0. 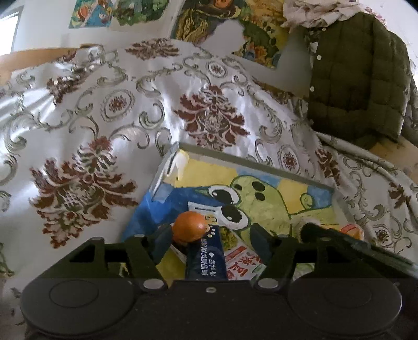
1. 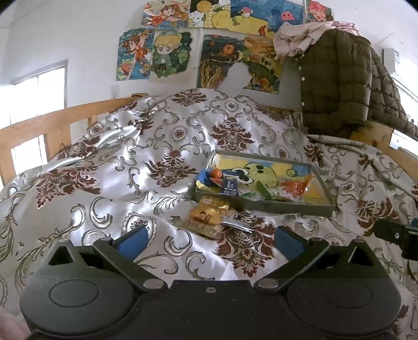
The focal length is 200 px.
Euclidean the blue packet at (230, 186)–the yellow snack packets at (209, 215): 143 mm.
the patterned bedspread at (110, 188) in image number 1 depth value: 372 mm.
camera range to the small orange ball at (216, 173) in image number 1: 550 mm.
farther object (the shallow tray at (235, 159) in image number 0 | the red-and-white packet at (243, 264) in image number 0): The shallow tray.
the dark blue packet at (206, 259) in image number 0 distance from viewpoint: 182 mm.
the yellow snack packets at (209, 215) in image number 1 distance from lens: 348 mm.
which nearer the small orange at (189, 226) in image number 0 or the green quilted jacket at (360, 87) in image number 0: The small orange.
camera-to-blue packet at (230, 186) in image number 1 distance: 473 mm.
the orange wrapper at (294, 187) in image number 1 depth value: 443 mm.
